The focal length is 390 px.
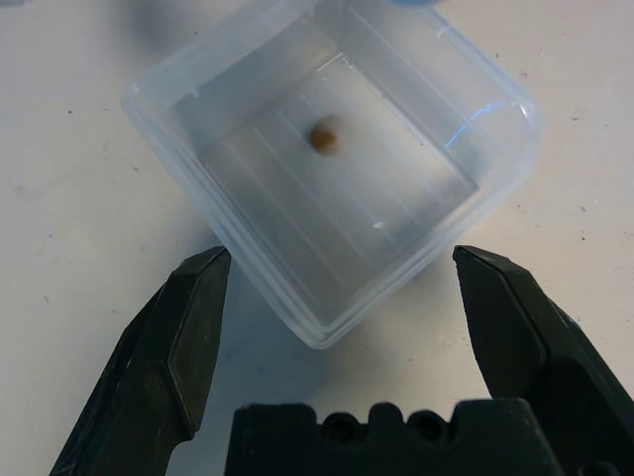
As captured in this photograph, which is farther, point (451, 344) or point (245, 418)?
point (451, 344)

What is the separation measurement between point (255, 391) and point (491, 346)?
90mm

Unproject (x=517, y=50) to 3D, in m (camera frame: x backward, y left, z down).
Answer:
(-0.179, -0.096, -0.087)

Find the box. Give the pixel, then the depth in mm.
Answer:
[247, 84], 187 mm

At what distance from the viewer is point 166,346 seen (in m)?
0.078

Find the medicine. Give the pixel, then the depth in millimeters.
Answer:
(323, 134), 177 millimeters

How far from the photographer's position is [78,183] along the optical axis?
0.593ft

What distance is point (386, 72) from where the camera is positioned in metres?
0.179

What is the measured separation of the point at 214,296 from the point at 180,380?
32 millimetres

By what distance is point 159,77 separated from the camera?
0.193 m

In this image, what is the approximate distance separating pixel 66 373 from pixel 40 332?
2.2 cm

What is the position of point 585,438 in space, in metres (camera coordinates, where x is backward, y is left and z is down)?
(-0.071, -0.051, 0.037)

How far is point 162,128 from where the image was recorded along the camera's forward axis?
185mm

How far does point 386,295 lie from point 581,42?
14.8 cm

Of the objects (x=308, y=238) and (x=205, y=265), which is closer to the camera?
(x=205, y=265)

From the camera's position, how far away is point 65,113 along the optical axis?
0.193m

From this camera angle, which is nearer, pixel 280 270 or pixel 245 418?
pixel 245 418

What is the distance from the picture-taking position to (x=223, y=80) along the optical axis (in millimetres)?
189

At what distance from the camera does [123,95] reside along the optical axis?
19.2 cm
